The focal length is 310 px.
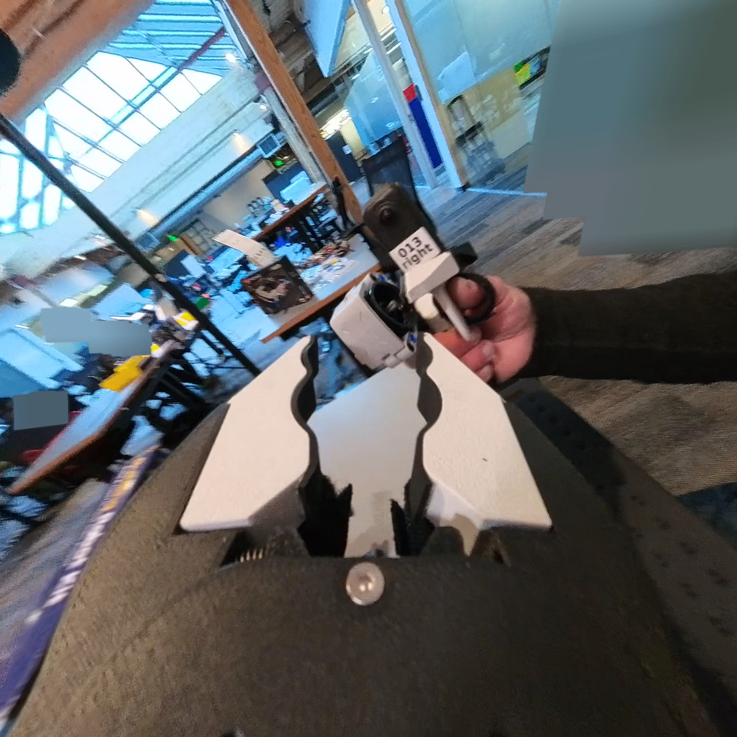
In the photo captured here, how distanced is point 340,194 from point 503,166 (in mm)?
2218

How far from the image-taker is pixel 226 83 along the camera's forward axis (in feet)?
16.028

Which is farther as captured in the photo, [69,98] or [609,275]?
[69,98]

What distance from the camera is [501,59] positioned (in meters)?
2.239

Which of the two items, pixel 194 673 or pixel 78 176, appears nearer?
pixel 194 673

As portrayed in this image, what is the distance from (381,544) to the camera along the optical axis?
0.394m

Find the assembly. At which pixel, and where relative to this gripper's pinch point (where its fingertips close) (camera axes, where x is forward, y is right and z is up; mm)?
[365, 331], offset (1, -2, 3)

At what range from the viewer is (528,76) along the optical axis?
322.3cm

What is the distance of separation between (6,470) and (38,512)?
76.4 cm

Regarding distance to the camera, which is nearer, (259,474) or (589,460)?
(259,474)

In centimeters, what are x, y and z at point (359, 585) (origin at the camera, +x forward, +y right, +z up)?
(5.1, -0.1, -3.6)

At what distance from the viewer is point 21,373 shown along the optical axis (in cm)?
499.4

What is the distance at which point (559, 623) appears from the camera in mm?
45

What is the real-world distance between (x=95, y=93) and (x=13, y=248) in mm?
2528

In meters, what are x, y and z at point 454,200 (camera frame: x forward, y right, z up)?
(3.868, 1.073, 2.101)

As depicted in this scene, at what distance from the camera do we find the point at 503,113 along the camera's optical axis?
3516 millimetres

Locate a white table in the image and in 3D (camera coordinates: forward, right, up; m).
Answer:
(367,418), at (0.585, -0.003, -0.095)

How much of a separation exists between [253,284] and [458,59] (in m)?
2.764

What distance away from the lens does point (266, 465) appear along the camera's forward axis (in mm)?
73
